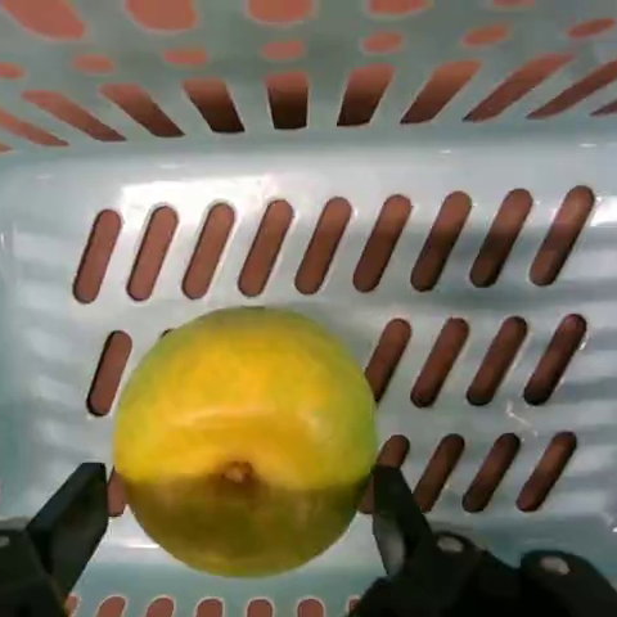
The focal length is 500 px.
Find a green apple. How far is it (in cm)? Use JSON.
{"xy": [242, 431], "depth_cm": 12.5}
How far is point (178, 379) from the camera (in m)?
0.132
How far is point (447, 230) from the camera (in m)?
0.184
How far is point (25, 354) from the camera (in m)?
0.198
